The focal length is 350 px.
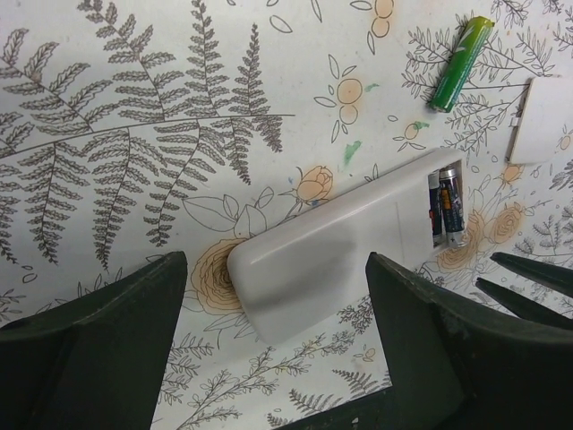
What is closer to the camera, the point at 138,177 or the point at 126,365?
the point at 126,365

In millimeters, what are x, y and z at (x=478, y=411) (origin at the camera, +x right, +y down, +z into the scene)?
(40, 39, 69)

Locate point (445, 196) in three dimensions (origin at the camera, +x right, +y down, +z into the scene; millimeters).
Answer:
(85, -11, 179)

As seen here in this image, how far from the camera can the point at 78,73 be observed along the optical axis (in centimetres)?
11.4

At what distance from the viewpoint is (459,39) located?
16.6 cm

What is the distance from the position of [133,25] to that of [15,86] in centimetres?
4.2

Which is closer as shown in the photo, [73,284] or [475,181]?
[73,284]

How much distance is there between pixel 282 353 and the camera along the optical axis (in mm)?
194

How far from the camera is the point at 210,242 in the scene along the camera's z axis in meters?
0.15

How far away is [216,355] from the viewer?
177 mm

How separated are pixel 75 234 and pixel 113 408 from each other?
70 millimetres

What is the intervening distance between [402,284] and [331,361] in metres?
0.12

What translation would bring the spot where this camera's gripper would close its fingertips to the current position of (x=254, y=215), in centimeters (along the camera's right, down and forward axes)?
(-1.0, -1.9, 0.8)

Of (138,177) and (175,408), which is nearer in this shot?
(138,177)

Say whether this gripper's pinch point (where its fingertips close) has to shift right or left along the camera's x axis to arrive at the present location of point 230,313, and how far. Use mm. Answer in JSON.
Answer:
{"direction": "left", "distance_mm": 22}

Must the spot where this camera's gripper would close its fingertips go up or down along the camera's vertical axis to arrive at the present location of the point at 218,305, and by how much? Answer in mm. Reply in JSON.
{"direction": "down", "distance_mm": 24}

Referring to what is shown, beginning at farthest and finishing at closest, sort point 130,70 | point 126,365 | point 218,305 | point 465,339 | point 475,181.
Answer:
point 475,181 > point 218,305 > point 130,70 > point 126,365 > point 465,339

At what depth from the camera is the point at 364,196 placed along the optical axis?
15.7 cm

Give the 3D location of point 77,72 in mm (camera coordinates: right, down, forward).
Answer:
(-66, -48, 113)

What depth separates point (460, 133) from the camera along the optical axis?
18.8cm

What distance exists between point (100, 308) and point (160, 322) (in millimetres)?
37

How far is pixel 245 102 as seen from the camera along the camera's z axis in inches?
5.44

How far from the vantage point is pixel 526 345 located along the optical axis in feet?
0.18

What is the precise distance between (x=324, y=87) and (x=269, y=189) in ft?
0.16

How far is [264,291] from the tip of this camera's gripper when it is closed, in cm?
1.5

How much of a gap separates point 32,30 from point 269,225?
10.9cm

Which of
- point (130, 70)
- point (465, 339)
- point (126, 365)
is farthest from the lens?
point (130, 70)
